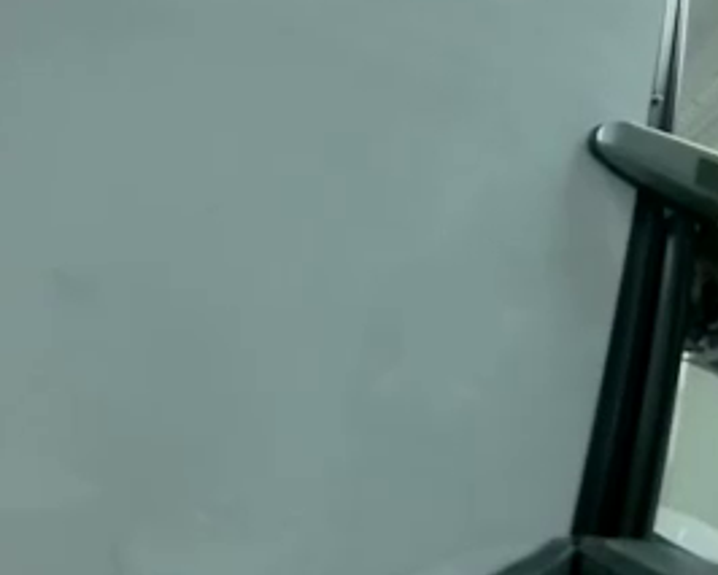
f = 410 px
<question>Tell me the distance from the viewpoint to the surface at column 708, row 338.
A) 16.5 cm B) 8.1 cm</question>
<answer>A)</answer>
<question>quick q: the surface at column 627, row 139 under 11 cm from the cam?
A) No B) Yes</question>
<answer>A)</answer>
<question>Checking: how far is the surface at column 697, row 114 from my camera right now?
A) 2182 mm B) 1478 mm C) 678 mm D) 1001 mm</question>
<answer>B)</answer>
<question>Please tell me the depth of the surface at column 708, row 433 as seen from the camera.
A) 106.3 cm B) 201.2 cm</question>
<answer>B)</answer>
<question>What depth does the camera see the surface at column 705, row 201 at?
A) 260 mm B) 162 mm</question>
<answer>B)</answer>
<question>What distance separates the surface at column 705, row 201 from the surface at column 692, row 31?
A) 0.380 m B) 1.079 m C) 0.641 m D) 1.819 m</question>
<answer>D)</answer>
